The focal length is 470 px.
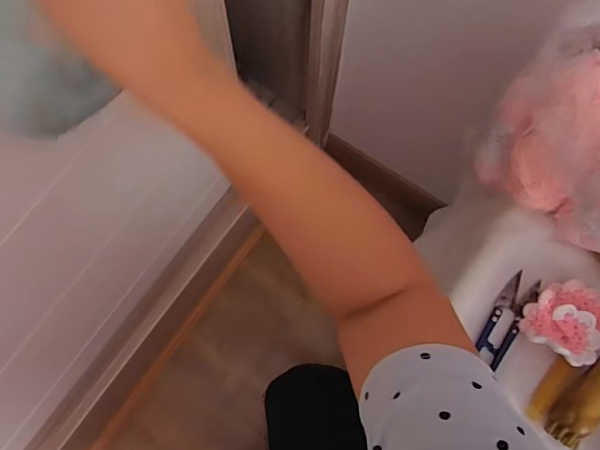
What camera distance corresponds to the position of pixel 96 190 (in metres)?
0.417

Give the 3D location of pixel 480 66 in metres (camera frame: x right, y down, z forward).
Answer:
(0.209, -0.180, 0.583)

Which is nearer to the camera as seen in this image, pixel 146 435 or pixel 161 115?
pixel 161 115

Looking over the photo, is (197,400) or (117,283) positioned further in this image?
(197,400)

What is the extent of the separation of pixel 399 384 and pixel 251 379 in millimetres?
589

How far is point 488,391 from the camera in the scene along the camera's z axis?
0.242 metres

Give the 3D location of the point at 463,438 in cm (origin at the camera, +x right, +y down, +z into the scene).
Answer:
(7.8, 10.3, 21.8)

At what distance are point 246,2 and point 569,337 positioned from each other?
1.768 feet

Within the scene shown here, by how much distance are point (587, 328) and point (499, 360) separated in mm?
74

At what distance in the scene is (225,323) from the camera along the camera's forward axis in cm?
82.4

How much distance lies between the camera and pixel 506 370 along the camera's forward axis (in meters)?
0.391

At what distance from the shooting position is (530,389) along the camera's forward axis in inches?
15.09

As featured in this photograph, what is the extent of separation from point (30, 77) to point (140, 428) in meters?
0.701

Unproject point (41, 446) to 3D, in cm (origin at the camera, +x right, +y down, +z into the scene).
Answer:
(-35.7, 30.8, 61.1)

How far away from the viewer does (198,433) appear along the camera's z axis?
778mm

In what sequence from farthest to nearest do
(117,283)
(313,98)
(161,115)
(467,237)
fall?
1. (313,98)
2. (117,283)
3. (467,237)
4. (161,115)

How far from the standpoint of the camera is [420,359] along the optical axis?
25.8cm

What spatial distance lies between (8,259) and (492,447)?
0.370 m

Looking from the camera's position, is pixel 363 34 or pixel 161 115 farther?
pixel 363 34

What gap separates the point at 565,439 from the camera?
36.4 cm

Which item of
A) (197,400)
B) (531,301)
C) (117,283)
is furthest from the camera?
(197,400)

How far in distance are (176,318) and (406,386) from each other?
2.164 feet

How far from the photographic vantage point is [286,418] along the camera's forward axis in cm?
60.5
